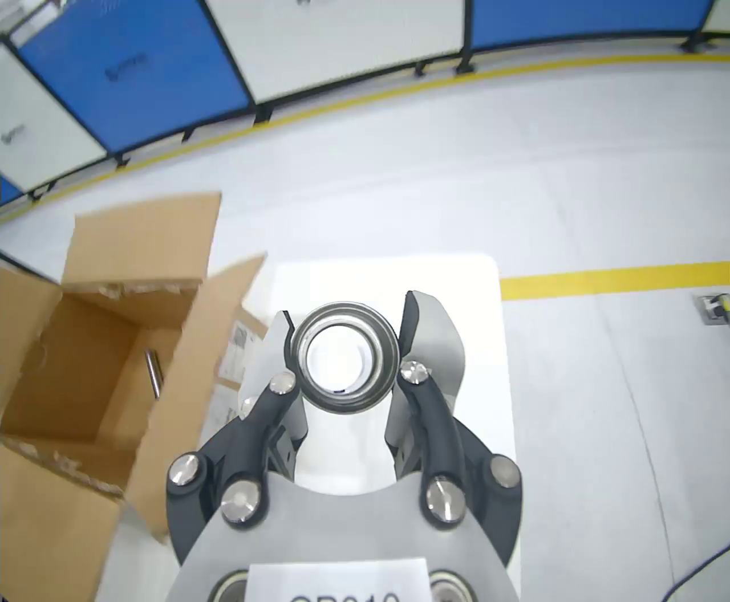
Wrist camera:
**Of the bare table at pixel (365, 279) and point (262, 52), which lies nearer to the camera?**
the bare table at pixel (365, 279)

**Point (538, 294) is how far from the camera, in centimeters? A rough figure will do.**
95 cm

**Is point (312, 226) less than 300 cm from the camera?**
yes

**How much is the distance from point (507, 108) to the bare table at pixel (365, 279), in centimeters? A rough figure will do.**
171 cm

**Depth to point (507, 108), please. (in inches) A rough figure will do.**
59 in

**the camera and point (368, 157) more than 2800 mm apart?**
no

